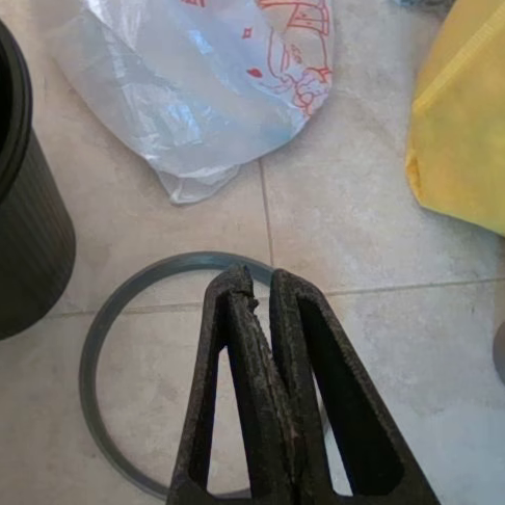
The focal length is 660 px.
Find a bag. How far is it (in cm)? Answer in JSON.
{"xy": [186, 21], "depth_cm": 58.1}
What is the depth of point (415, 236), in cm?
67.4
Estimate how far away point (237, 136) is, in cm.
65.1
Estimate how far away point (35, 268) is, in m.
0.57
